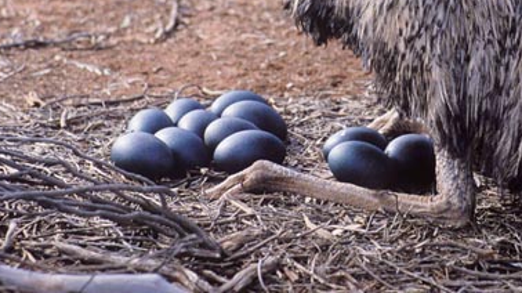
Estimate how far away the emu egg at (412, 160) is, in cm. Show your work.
Edges: (409, 133), (409, 193)
Real size: about 22.1 cm
Size in the image = 193 - 133 = 60 px
Focal length: about 1210 px
Distance from the camera = focal length * real size / size in the image = 1210 * 22.1 / 60 = 445.7 cm
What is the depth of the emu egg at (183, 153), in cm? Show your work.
Edges: (172, 126), (196, 169)
Real size: about 18.3 cm
Size in the image = sqrt((196 - 172)^2 + (169 - 126)^2) = 49 px
Distance from the camera = focal length * real size / size in the image = 1210 * 18.3 / 49 = 451.9 cm
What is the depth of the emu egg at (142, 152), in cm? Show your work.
Edges: (111, 145), (174, 165)
Real size: about 24.1 cm
Size in the image = sqrt((174 - 111)^2 + (165 - 145)^2) = 66 px
Distance from the camera = focal length * real size / size in the image = 1210 * 24.1 / 66 = 441.8 cm
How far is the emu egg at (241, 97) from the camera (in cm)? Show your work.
Edges: (209, 108), (261, 95)
Real size: about 21.8 cm
Size in the image = sqrt((261 - 209)^2 + (108 - 95)^2) = 54 px
Distance from the camera = focal length * real size / size in the image = 1210 * 21.8 / 54 = 488.5 cm
